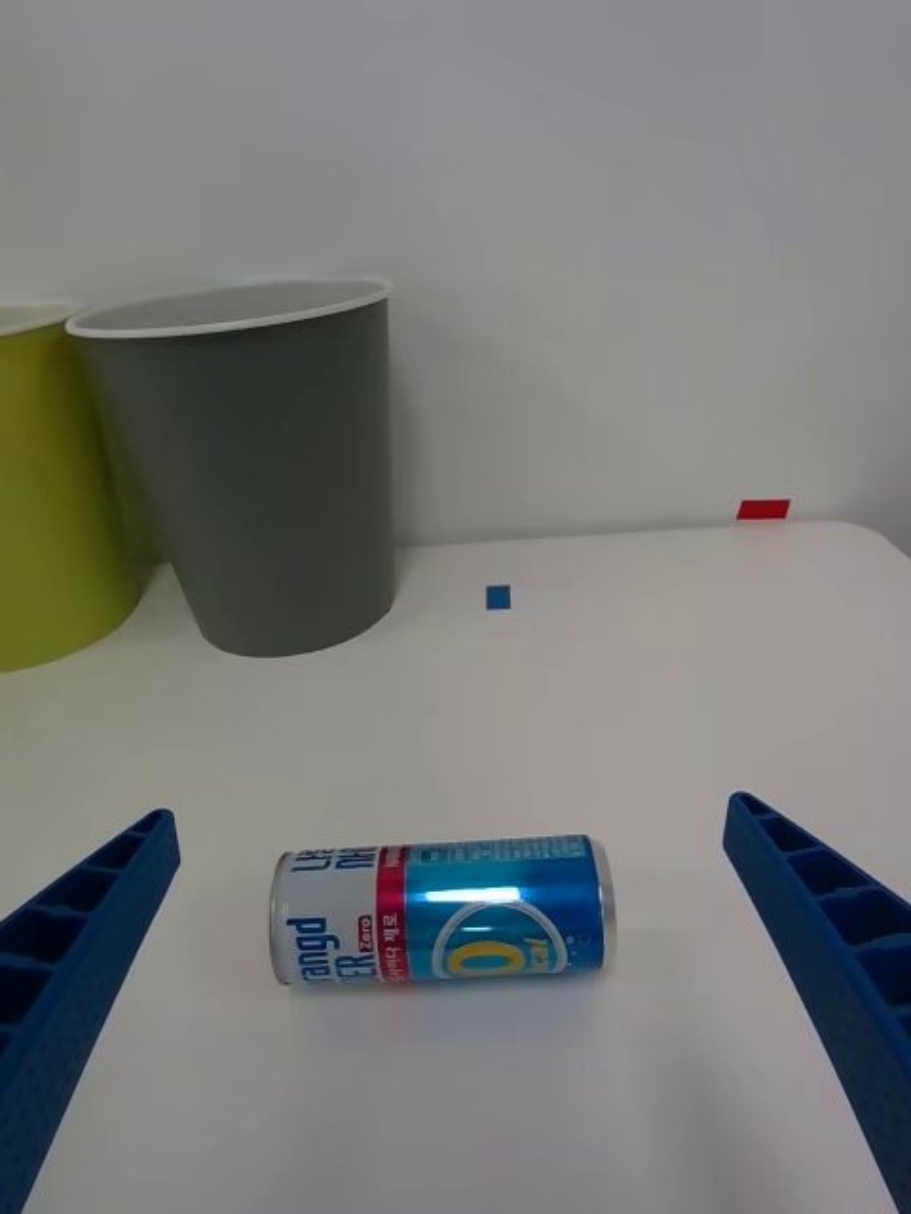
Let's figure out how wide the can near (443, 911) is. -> 0.051 meters
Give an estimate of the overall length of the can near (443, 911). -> 0.133 meters
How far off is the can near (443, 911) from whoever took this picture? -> 0.286 meters
